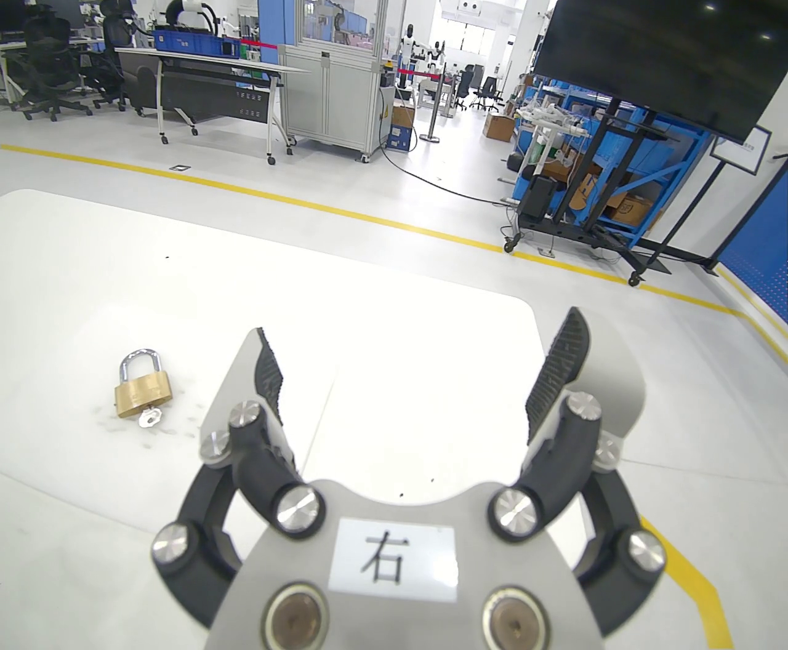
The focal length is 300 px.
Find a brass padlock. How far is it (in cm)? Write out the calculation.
Position in the image: (151, 389)
Edges: (115, 391), (163, 371)
Apparent size = √((163 - 115)² + (391 - 371)²) = 52 px
Physical size ≈ 4.6 cm
Depth = focal length · physical size / apparent size = 300 · 4.6 / 52 = 26.5 cm
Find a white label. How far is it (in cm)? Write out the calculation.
Position in the image: (378, 558)
Edges: (333, 555), (457, 565)
Apparent size = √((457 - 333)² + (565 - 555)²) = 124 px
Physical size ≈ 2.1 cm
Depth = focal length · physical size / apparent size = 300 · 2.1 / 124 = 5.1 cm
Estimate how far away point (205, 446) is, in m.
0.072
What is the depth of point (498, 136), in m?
5.305
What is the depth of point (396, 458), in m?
0.283
